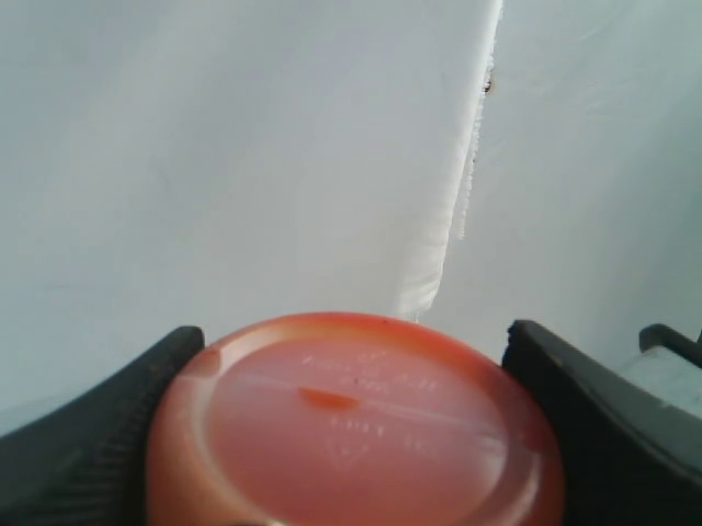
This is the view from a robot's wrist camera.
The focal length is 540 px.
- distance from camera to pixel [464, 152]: 0.42 m.
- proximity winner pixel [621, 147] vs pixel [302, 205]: Pixel [302, 205].
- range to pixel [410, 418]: 0.09 m.
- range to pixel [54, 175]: 0.37 m.
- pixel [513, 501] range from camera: 0.08 m.
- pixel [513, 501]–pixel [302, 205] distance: 0.37 m.
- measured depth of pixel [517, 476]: 0.09 m.
